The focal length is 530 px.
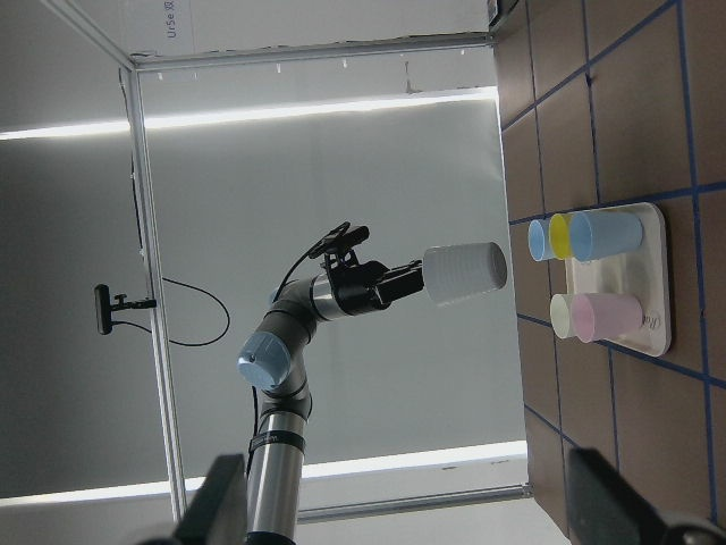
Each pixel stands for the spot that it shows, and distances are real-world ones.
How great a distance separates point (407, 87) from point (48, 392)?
2.306m

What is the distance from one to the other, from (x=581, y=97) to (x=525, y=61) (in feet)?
0.940

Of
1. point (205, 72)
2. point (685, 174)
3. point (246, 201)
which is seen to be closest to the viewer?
point (685, 174)

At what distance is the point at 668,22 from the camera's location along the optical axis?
2.197ft

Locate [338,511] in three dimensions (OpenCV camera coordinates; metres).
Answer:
(-0.073, 0.654, 1.446)

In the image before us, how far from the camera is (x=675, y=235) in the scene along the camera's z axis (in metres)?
0.701

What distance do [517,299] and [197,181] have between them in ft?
5.962

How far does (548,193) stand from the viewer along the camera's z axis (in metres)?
1.106

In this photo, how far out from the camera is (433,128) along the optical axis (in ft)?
8.592

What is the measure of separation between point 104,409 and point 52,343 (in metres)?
0.406

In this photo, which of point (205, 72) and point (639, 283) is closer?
point (639, 283)

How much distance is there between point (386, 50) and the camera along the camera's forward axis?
1392 mm

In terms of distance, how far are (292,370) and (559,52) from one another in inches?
29.96

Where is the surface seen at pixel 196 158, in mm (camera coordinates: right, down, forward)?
(-829, -562, 2596)

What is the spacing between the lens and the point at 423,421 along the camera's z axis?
2665mm

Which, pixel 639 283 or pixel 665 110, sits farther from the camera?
pixel 639 283

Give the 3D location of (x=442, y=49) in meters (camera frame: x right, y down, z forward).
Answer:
(0.210, -0.604, 1.427)

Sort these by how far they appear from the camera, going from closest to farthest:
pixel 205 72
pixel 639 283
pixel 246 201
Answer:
pixel 639 283 → pixel 205 72 → pixel 246 201

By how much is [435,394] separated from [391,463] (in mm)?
409

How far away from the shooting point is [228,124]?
2589 mm

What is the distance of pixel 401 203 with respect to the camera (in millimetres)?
2636

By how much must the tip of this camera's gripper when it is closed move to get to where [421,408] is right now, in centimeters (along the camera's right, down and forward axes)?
(27.0, 62.5, 250.0)

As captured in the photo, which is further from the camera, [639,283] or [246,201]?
[246,201]

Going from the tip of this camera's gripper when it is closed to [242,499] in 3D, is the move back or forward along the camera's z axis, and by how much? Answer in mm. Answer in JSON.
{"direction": "back", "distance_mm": 19}

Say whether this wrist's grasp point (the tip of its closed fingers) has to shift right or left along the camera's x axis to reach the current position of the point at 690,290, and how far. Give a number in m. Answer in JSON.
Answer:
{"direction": "right", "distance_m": 0.410}

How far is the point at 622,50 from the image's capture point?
0.783 m

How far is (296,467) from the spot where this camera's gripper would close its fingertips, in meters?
0.669
